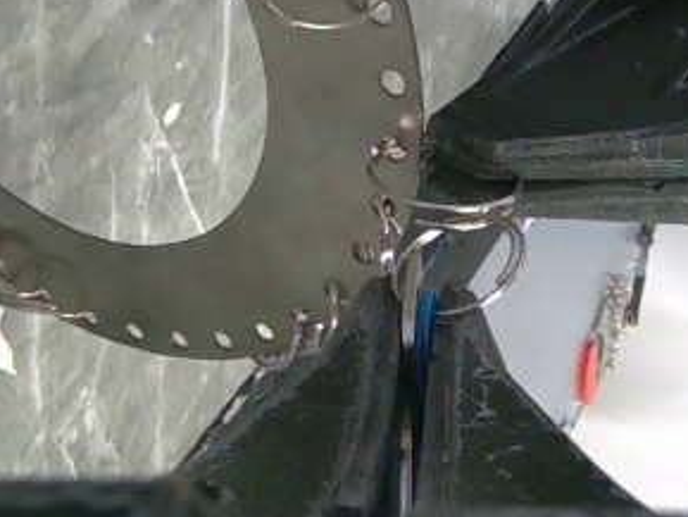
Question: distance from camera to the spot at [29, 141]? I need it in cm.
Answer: 28.2

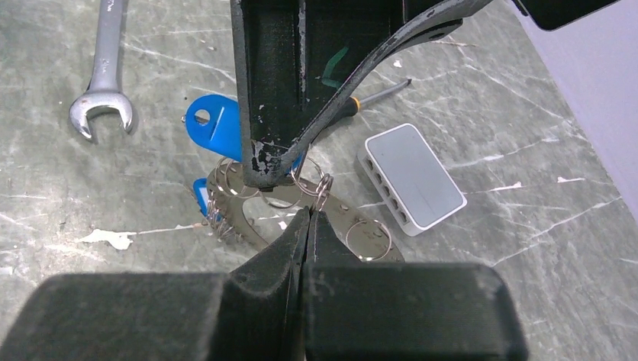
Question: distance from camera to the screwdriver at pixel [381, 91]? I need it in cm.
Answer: 38.2

